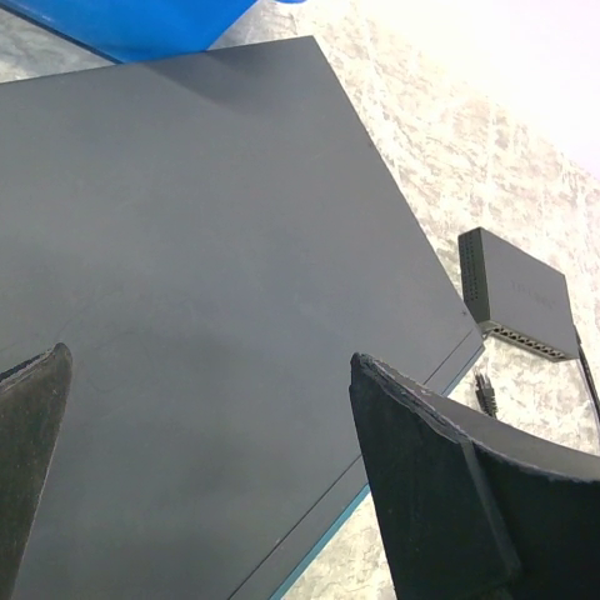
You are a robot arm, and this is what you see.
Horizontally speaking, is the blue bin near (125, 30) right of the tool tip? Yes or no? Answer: No.
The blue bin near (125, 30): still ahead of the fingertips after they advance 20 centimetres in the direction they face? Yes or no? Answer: Yes.
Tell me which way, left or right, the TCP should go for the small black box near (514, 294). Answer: Right.
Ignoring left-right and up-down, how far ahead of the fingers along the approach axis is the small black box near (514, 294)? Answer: ~9.2 inches.
